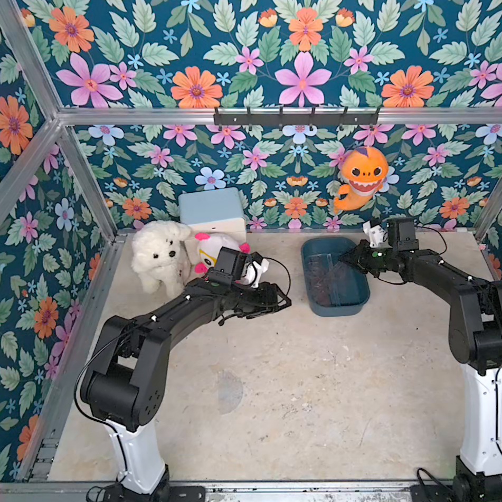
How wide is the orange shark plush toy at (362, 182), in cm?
10.1
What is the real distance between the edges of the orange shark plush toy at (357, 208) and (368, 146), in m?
0.178
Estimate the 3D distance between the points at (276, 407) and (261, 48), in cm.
80.0
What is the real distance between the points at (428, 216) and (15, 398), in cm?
120.9
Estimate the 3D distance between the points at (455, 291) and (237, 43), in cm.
67.5
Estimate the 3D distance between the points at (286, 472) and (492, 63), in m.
1.002
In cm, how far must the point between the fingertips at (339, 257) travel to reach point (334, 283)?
8.5
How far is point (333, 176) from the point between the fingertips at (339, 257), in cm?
24.3
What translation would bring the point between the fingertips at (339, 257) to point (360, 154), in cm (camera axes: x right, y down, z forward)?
4.0, -25.9, -7.3
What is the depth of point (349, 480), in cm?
79.4
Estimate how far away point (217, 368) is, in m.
0.945
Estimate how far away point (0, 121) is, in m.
0.789
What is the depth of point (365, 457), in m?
0.816
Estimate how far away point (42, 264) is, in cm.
94.6
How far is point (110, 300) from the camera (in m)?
1.075
